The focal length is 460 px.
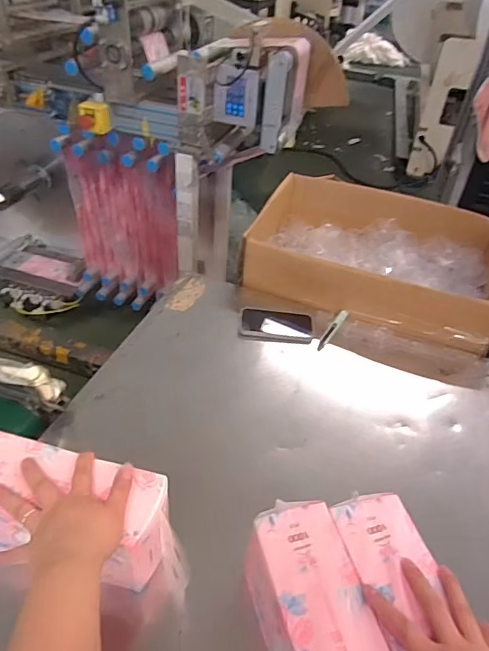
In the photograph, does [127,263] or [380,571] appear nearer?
[380,571]

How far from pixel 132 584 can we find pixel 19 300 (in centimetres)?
176.7

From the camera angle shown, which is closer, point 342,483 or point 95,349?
point 342,483

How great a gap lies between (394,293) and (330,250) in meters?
0.270

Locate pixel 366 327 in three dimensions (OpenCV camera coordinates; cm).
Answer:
(25.2, 0.5, 95.8)

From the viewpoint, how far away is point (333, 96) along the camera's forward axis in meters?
1.417

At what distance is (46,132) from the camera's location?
194.2 centimetres

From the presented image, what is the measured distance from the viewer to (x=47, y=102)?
141.6 cm

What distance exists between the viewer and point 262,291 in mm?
1030

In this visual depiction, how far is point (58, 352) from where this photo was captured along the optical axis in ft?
5.940

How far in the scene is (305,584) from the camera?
466 mm

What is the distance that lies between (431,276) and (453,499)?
0.589 metres

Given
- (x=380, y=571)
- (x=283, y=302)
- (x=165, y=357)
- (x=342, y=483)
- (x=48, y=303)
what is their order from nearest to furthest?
(x=380, y=571), (x=342, y=483), (x=165, y=357), (x=283, y=302), (x=48, y=303)

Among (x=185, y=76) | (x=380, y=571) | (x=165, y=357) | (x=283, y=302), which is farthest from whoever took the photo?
(x=185, y=76)

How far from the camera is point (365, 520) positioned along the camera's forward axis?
0.522 metres

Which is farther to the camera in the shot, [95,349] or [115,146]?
[95,349]

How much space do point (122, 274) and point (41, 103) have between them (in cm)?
67.7

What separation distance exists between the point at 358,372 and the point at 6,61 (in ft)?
4.548

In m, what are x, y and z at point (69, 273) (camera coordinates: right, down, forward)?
(-0.775, -0.232, 2.043)

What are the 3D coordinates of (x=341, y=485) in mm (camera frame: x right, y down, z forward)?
(153, 252, 729)

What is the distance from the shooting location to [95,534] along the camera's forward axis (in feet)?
1.456

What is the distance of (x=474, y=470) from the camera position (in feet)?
2.401

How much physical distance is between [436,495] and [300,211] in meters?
0.935
